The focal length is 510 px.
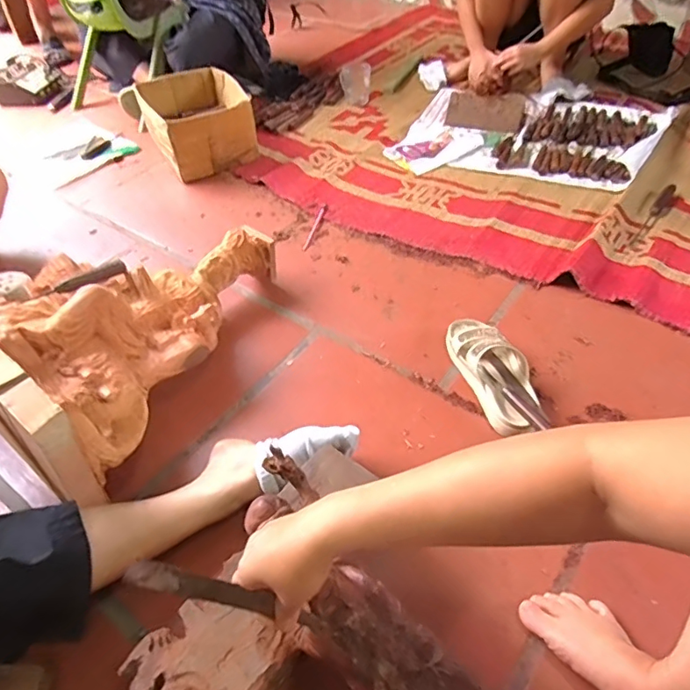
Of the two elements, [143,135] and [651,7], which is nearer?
[143,135]

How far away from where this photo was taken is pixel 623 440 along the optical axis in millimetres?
313

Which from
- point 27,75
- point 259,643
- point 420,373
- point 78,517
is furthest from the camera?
point 27,75

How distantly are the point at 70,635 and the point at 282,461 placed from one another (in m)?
0.333

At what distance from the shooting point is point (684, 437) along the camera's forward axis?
28.9cm

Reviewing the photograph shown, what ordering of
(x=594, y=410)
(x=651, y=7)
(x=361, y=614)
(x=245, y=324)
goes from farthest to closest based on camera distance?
(x=651, y=7), (x=245, y=324), (x=594, y=410), (x=361, y=614)

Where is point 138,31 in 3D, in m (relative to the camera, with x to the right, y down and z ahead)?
(-0.570, -0.865, 1.411)

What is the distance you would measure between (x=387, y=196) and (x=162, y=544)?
0.902 m

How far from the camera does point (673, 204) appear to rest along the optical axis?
110.6 centimetres

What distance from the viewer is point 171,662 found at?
0.504 m

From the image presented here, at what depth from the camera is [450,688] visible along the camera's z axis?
433 mm

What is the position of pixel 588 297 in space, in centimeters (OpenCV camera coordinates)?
(44.5, -8.7, 93.6)

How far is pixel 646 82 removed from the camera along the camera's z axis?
1.528 m

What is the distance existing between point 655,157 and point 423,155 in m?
0.548

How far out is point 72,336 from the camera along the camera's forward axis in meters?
0.703

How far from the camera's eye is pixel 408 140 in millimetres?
1396

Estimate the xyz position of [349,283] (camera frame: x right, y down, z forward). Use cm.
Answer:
(1.0, -12.0, 100.8)

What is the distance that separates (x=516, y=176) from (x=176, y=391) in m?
0.929

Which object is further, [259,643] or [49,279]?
[49,279]

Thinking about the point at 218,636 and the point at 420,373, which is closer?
the point at 218,636

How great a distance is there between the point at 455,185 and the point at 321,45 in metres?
1.250

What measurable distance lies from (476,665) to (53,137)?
5.531 ft

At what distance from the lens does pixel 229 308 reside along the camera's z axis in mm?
985
